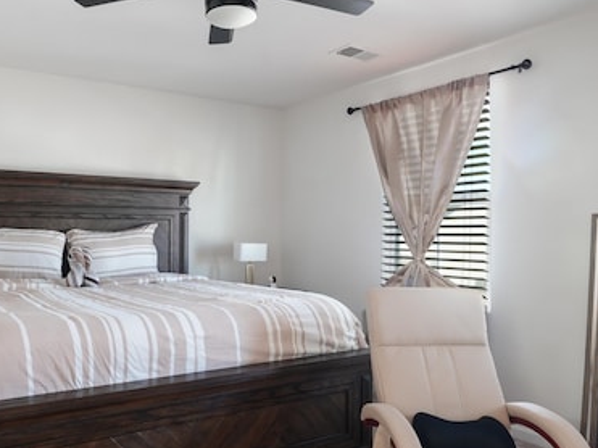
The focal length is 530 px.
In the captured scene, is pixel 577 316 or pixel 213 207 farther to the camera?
pixel 213 207

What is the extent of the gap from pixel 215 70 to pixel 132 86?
0.89 metres

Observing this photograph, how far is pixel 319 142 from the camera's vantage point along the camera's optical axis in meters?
5.27

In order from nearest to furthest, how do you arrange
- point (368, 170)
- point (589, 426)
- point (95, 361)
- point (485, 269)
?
point (95, 361), point (589, 426), point (485, 269), point (368, 170)

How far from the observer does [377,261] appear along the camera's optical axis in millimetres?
4665

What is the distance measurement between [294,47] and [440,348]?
2341mm

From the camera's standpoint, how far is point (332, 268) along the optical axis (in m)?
5.07

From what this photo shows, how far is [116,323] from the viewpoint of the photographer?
224 cm

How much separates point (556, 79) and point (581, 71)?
14 centimetres

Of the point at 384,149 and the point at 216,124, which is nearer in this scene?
the point at 384,149

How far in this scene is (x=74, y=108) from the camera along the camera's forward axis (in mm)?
4370

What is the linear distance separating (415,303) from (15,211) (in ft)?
10.1

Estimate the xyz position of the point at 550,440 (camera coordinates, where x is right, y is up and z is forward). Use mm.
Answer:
(987, -868, 2272)

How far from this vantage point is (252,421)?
257 cm

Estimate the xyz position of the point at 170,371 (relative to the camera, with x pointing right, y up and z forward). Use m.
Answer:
(-0.59, -0.67, 2.33)

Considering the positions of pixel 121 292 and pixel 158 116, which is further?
pixel 158 116

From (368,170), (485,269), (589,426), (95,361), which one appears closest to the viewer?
(95,361)

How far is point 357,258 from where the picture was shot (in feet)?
15.9

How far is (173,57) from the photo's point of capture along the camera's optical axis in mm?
3951

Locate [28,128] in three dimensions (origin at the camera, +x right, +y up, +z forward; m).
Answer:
(-2.25, 0.80, 4.12)

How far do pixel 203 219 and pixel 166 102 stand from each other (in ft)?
3.91

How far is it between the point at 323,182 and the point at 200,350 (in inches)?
119

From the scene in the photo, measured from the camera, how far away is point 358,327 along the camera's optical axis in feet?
10.4
